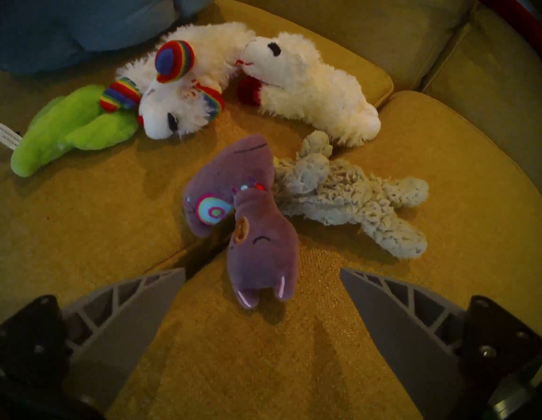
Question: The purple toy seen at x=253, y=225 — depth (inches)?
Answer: 5.1 in

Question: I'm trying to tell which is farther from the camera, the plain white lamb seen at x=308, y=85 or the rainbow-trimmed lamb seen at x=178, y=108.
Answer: the plain white lamb

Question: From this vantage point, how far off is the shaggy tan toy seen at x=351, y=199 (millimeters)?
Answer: 149 mm

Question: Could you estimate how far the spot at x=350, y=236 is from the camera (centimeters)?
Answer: 17.2 cm

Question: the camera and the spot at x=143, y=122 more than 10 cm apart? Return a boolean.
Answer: true

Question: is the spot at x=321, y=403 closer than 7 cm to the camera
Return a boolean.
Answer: false

